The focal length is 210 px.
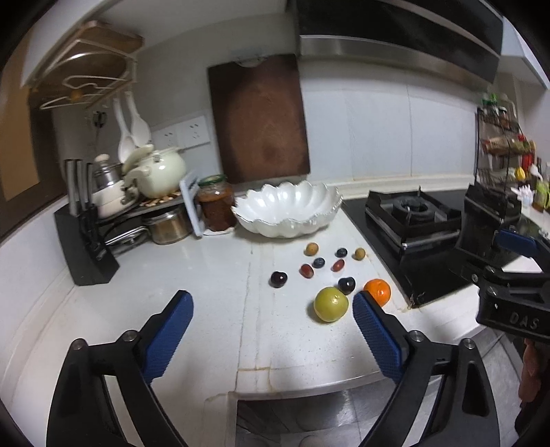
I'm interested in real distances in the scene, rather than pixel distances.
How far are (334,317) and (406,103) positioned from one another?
0.741m

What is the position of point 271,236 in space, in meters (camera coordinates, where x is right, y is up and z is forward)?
(-0.002, -0.005, 0.471)

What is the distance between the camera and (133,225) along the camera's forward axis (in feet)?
1.953

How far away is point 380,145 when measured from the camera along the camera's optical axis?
2.012ft

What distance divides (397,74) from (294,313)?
799 millimetres

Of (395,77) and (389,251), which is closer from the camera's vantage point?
(389,251)

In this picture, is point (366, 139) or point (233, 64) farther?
point (366, 139)

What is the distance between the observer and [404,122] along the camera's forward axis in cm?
56.4

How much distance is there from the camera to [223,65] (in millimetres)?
464

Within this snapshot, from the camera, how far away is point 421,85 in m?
0.483

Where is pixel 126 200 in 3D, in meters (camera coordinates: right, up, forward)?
(-0.428, 0.098, 0.509)

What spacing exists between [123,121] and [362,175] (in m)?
0.803

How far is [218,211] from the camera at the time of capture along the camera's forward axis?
54.9 centimetres

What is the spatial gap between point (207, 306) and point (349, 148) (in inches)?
24.21

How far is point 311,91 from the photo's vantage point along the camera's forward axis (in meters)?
0.532

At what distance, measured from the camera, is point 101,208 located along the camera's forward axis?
1.532 ft

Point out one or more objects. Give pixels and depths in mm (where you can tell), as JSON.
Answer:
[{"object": "green fruit", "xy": [331, 304], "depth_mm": 260}, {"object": "white scalloped bowl", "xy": [289, 210], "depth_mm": 625}, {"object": "knife block", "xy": [86, 248]}, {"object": "white counter", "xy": [193, 275], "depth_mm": 423}, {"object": "wooden cutting board", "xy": [258, 120], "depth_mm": 554}, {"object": "orange", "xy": [377, 291], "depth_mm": 270}]

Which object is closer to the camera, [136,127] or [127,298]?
[127,298]
